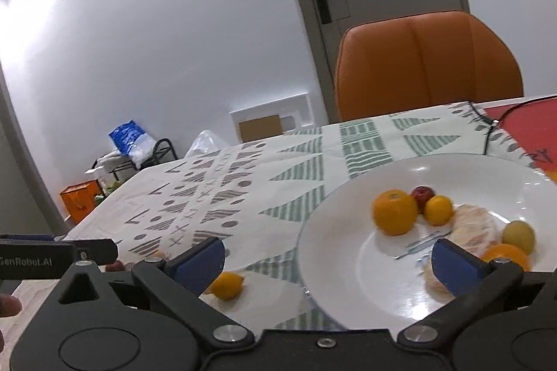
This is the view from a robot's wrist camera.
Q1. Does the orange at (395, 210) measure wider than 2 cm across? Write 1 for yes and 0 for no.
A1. 1

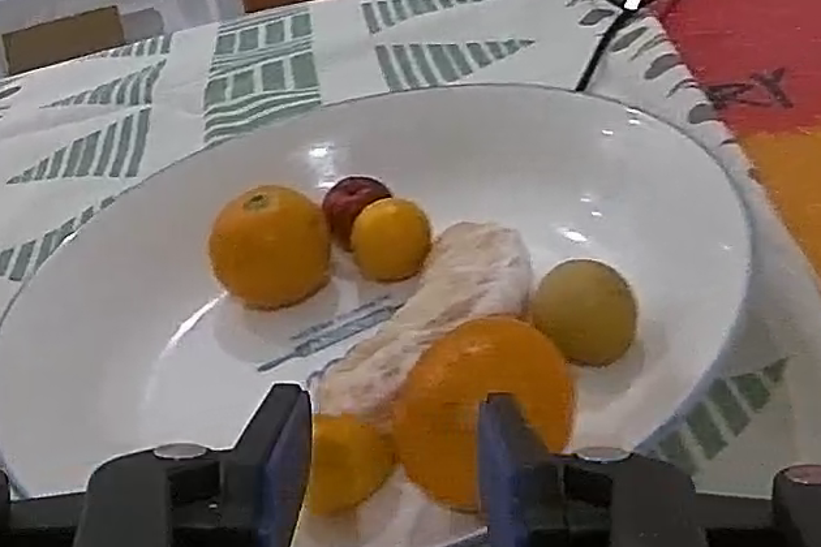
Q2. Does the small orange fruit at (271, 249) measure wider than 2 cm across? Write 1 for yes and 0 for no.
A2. 1

